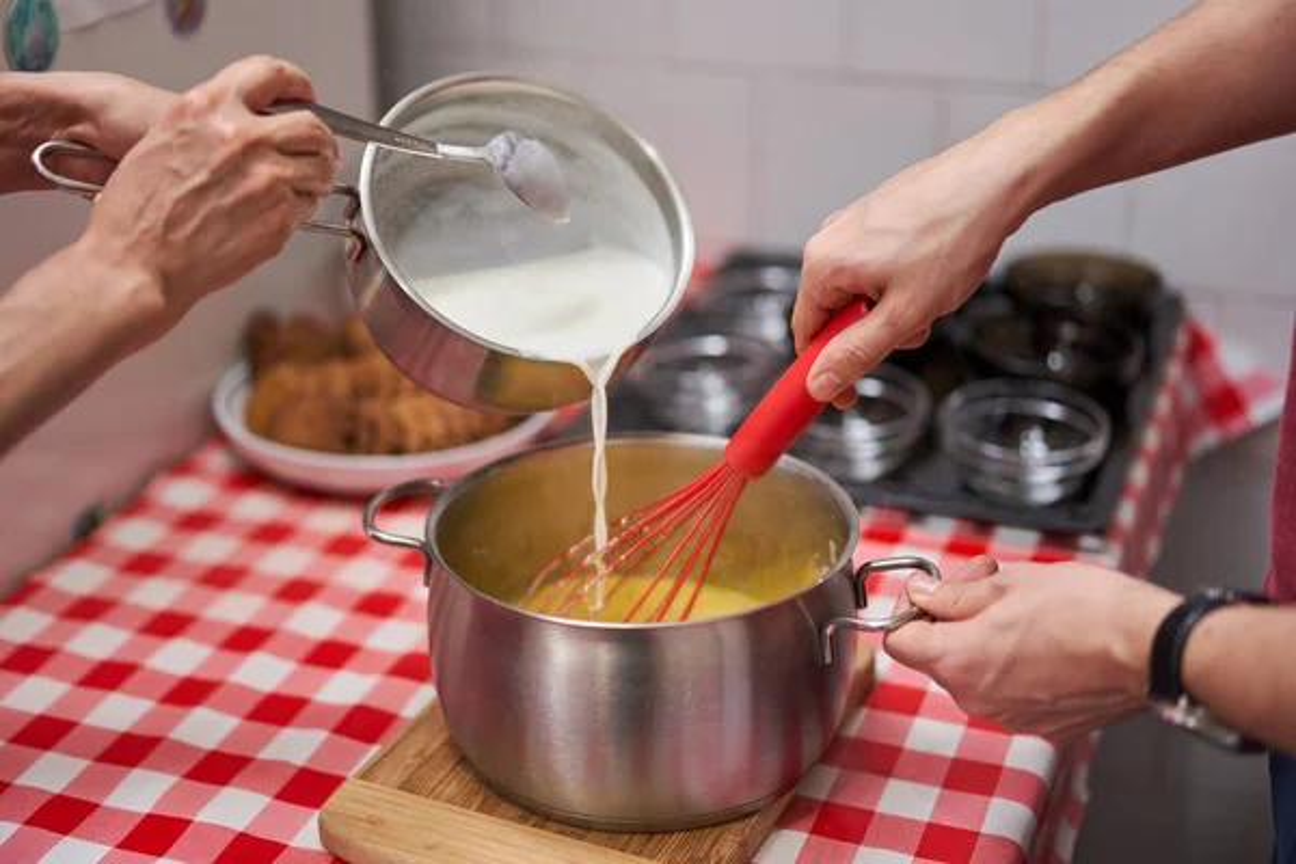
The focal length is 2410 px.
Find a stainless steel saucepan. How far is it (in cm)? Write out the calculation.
Position in the image: (487, 230)
Edges: (46, 178), (687, 223)
Size in the image = √((687 − 46)² + (223 − 178)²) = 643 px
Real size ≈ 33.4 cm
Distance from the camera = focal length × real size ÷ size in the image = 2410 × 33.4 ÷ 643 = 125.2 cm
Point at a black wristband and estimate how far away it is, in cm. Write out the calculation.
Position in the image: (1173, 657)
Edges: (1186, 724), (1197, 592)
Size in the image = √((1197 − 1186)² + (724 − 592)²) = 132 px
Real size ≈ 5.6 cm
Distance from the camera = focal length × real size ÷ size in the image = 2410 × 5.6 ÷ 132 = 102.2 cm
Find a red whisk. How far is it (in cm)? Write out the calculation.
Position in the image: (690, 506)
Edges: (551, 614), (862, 316)
Size in the image = √((862 − 551)² + (614 − 316)²) = 431 px
Real size ≈ 22.1 cm
Distance from the camera = focal length × real size ÷ size in the image = 2410 × 22.1 ÷ 431 = 123.6 cm
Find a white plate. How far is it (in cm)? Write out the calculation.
Position in the image: (342, 463)
Edges: (217, 424), (528, 446)
Size in the image = √((528 − 217)² + (446 − 424)²) = 312 px
Real size ≈ 19.7 cm
Distance from the camera = focal length × real size ÷ size in the image = 2410 × 19.7 ÷ 312 = 152.2 cm
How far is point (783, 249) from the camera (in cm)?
192.1
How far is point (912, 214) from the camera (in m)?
1.158
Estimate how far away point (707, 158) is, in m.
1.911
